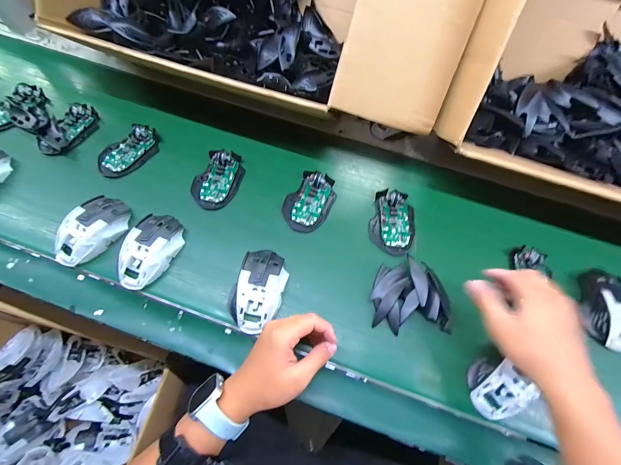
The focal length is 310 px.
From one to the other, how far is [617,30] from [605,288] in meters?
0.437

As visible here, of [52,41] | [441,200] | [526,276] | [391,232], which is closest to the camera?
[526,276]

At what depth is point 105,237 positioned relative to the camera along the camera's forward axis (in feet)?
1.439

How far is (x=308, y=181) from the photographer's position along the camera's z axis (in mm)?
519

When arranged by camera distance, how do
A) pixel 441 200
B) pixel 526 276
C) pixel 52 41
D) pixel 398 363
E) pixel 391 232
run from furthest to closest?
pixel 52 41 → pixel 441 200 → pixel 391 232 → pixel 398 363 → pixel 526 276

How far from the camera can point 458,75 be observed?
17.91 inches

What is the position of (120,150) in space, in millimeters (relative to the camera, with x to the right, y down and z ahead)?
(-325, -141, 524)

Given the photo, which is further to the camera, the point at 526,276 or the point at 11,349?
the point at 11,349

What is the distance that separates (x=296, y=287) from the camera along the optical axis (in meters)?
0.457

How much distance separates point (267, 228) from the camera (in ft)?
2.176

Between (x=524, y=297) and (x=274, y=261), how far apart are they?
1.022 feet

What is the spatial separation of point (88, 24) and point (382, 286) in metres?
0.671

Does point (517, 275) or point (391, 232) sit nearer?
point (517, 275)

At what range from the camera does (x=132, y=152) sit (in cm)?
52.7

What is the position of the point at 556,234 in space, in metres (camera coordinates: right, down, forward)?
(0.393, 0.004, 0.490)

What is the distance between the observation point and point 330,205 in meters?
0.513

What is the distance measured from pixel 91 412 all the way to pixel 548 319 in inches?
29.52

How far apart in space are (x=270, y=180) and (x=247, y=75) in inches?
7.74

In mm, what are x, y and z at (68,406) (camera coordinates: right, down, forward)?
(-446, 322, 565)

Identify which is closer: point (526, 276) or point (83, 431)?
point (526, 276)

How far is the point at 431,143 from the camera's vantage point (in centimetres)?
60.0

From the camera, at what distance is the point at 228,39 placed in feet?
1.861

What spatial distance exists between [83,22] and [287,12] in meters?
0.356
